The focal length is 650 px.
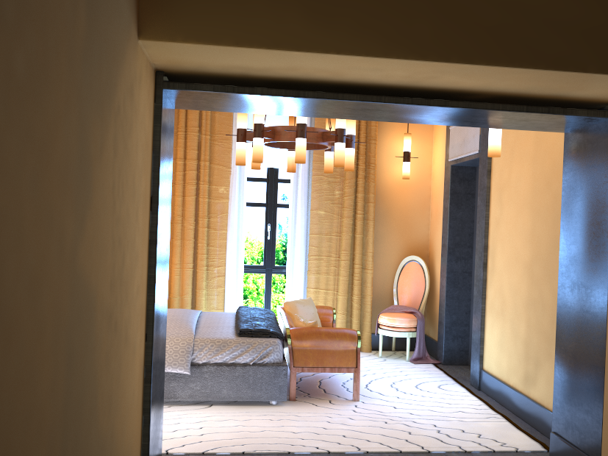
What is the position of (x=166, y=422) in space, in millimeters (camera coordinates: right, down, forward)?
(-978, 1385, 4675)

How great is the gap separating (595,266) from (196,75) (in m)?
2.46

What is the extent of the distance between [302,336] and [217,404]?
851 millimetres

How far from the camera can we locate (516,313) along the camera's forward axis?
5.25 meters

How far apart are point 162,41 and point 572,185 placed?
2.62m

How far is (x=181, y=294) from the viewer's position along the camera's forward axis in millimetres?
7332

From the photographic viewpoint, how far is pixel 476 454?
13.8 feet

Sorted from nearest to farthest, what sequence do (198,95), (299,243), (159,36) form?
(159,36) → (198,95) → (299,243)

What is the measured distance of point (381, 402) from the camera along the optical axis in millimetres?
5366

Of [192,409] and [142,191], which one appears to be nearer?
[142,191]

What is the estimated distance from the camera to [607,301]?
11.6 ft

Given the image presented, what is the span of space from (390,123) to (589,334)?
4.48 m

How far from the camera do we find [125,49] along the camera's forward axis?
2.48 m

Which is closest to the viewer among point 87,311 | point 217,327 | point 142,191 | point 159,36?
point 87,311

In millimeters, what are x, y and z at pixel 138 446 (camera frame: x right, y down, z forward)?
(-808, 1066, 3213)

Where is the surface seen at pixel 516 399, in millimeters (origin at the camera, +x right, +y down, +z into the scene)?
(1696, 1371, 5138)

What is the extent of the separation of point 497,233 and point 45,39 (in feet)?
15.8

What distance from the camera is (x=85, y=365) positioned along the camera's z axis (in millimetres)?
2030

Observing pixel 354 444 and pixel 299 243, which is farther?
pixel 299 243

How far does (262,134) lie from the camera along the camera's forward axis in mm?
5346

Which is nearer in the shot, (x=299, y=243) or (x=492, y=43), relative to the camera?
(x=492, y=43)

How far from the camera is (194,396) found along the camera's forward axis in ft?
16.7

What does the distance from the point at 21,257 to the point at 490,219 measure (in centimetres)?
504
